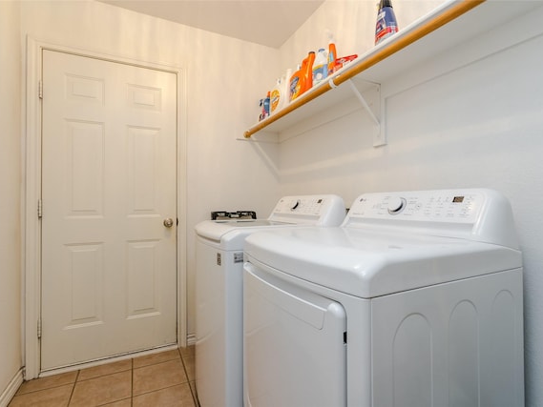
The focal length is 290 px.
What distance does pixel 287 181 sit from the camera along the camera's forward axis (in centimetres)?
251

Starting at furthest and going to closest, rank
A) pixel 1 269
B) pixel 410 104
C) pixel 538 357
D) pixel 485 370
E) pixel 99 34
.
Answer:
pixel 99 34, pixel 1 269, pixel 410 104, pixel 538 357, pixel 485 370

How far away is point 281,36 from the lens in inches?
96.6

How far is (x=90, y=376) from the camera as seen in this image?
75.4 inches

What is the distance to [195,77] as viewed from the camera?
237cm

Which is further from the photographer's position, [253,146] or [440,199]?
[253,146]

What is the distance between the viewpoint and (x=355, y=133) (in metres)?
1.69

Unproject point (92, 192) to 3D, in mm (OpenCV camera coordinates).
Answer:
(-1236, -79, 2074)

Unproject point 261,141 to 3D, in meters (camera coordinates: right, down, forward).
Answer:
(-0.08, -0.54, 2.58)

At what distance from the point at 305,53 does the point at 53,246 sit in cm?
223

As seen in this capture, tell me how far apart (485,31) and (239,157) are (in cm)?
182

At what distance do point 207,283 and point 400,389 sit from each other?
3.13 ft

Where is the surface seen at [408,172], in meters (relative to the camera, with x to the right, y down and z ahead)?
(0.65, -0.14, 1.36)

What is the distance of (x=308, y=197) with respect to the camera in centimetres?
170

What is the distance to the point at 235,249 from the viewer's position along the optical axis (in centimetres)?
116

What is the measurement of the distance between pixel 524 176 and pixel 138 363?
7.80 feet

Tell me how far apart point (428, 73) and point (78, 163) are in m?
2.16

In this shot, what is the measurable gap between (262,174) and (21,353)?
6.64ft

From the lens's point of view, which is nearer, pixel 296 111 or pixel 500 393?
pixel 500 393

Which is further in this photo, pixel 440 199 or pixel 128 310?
pixel 128 310

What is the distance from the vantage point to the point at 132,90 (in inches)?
86.2

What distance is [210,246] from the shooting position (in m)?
1.32

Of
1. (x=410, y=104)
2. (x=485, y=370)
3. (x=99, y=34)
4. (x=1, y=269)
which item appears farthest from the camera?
(x=99, y=34)
